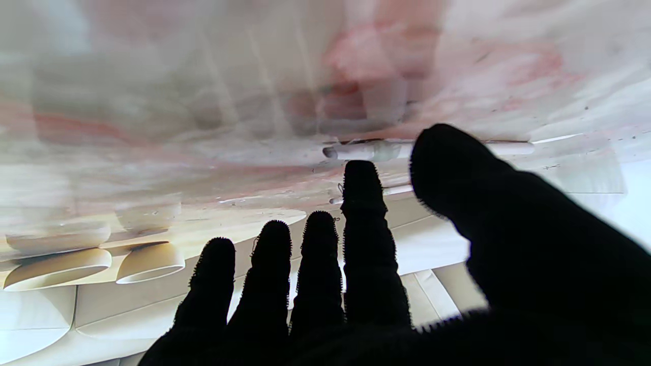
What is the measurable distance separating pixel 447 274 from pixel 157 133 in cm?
53.9

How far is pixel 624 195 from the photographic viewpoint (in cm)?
55.2

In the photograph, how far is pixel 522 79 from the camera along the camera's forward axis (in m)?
0.09

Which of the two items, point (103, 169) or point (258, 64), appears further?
point (103, 169)

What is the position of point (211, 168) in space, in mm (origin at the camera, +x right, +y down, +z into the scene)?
(-52, -7, 137)

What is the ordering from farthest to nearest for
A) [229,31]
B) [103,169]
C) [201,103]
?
[103,169] > [201,103] > [229,31]

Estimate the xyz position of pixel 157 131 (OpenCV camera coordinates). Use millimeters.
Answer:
(-49, -16, 86)

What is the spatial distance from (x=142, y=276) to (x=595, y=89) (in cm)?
63.4

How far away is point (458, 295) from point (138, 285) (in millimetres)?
588

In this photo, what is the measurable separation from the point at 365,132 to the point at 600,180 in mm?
707

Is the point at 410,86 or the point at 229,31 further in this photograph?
the point at 410,86

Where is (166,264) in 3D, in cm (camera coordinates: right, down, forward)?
(-28.3, 15.5, 52.2)

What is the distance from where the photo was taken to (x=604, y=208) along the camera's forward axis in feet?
1.80

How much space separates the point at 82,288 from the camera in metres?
0.51

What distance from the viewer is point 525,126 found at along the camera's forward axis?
0.486 feet

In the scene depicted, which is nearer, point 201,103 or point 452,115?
point 201,103

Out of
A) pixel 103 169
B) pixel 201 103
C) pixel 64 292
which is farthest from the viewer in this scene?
pixel 64 292

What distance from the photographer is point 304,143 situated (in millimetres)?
120

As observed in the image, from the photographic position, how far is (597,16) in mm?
61

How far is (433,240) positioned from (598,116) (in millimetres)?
397

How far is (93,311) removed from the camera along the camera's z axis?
48.5 cm

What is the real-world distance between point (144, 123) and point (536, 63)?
114 mm

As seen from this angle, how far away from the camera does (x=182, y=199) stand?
20.8cm
